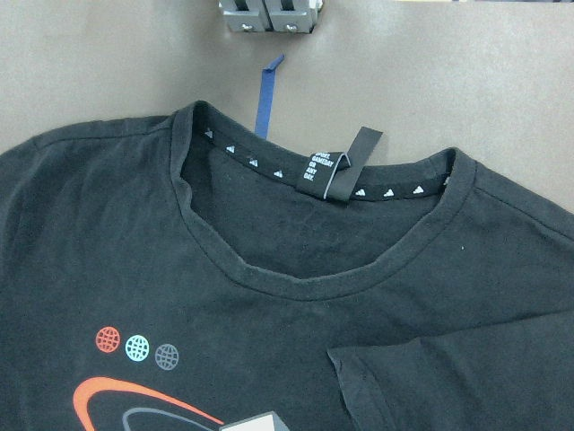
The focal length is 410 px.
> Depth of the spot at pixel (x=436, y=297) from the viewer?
10.4 inches.
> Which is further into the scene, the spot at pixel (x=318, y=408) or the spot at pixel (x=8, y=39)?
The spot at pixel (x=8, y=39).
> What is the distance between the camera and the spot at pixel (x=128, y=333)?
11.6 inches.
